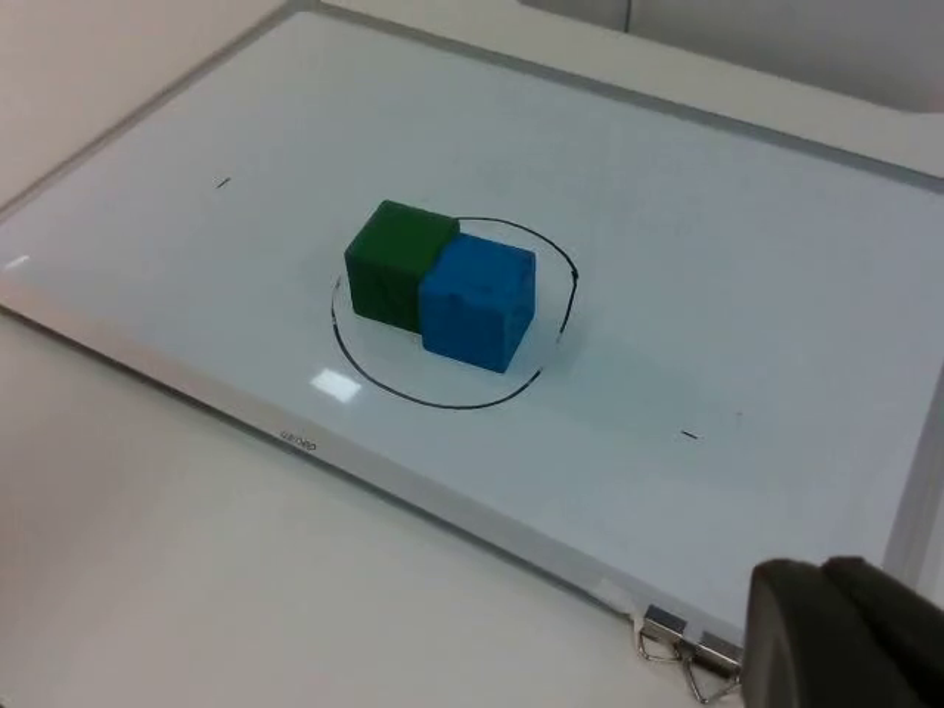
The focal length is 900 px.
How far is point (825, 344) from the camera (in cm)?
50.9
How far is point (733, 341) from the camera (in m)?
0.511
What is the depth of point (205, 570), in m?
0.426
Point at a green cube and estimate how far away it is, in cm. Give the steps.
Position in the image: (396, 264)
Edges: (371, 318), (415, 208)
Apparent size = √((415 − 371)² + (318 − 208)²) = 118 px
True size ≈ 6.7 cm
Depth = focal length × true size / apparent size = 900 × 6.7 / 118 = 51.1 cm
